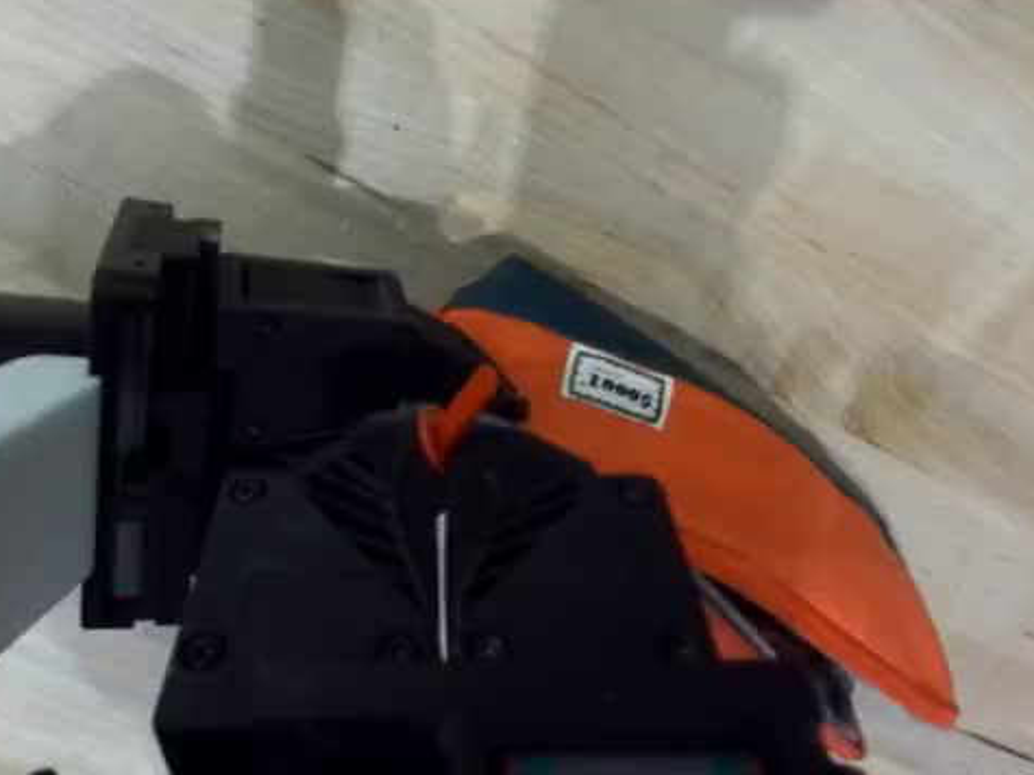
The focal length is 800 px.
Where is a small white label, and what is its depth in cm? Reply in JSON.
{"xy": [612, 384], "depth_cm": 23.3}
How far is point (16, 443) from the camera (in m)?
0.15
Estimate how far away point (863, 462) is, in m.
0.32
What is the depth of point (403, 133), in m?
0.28
